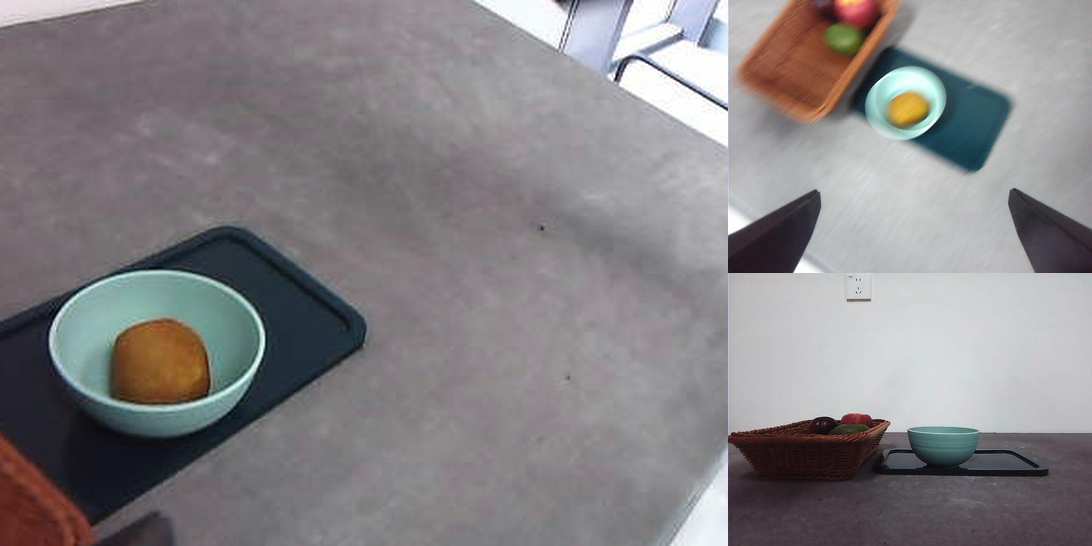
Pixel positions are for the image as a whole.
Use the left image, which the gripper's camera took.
Operator: What's the fingertip-to-target distance if the target is the orange-brown fruit at (161,362) in mm? Just the number.
Robot: 424
